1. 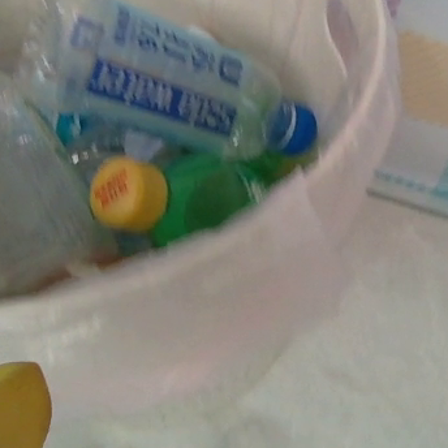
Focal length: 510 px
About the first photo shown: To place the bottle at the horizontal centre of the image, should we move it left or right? right
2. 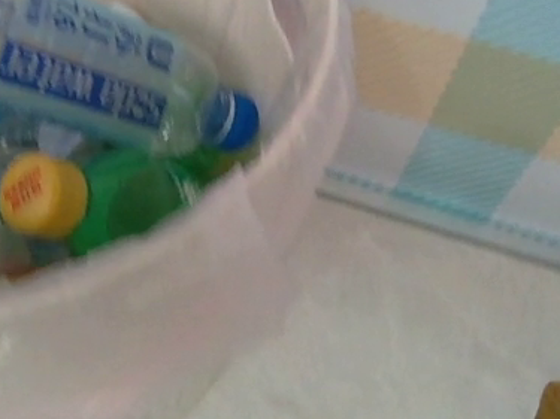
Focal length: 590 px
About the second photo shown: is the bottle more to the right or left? left
